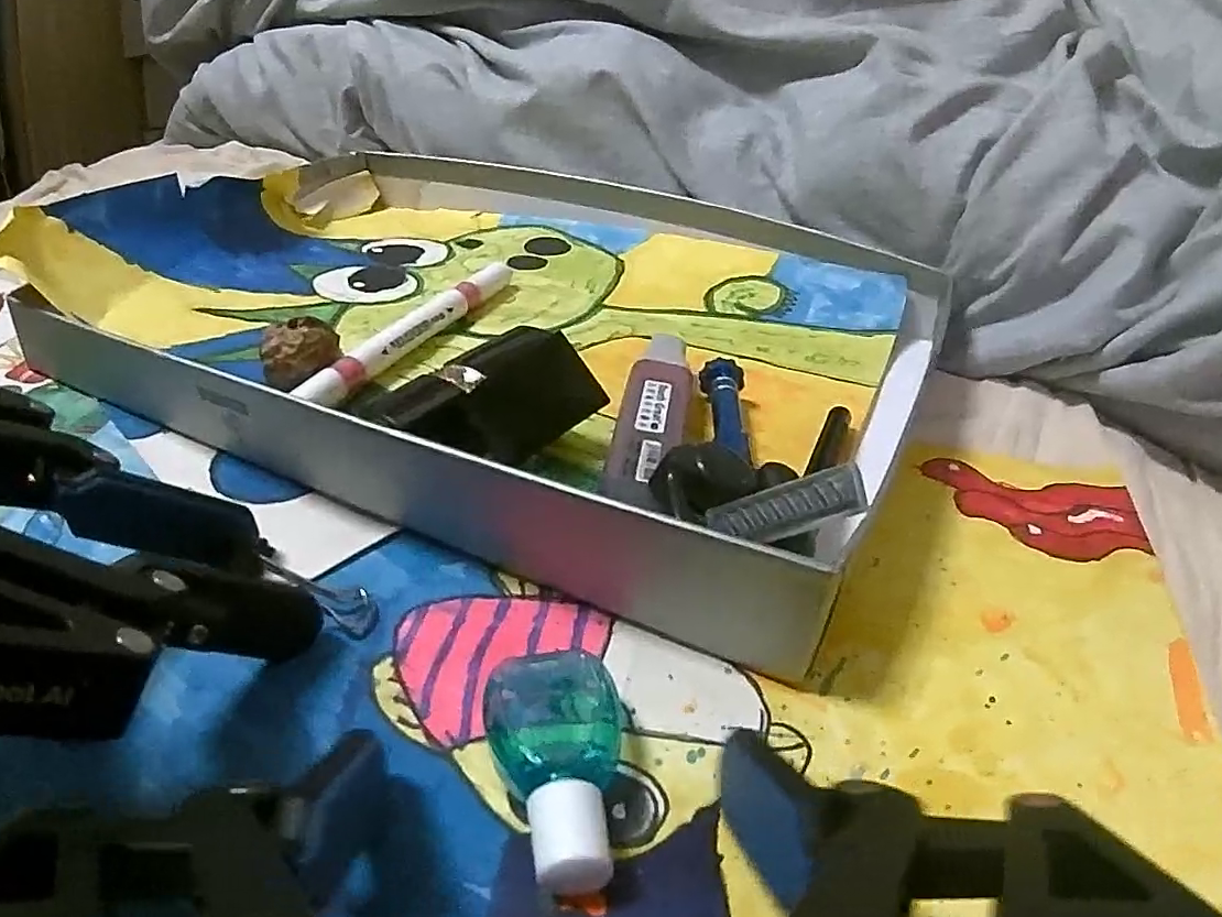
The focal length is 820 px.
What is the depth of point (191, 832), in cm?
8.2
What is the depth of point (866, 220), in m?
0.342
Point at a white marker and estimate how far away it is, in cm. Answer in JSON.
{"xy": [467, 295], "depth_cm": 32.6}
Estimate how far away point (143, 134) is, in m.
1.074
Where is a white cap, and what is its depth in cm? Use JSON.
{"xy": [565, 812], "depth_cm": 14.2}
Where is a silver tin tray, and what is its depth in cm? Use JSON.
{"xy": [749, 603], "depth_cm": 17.8}
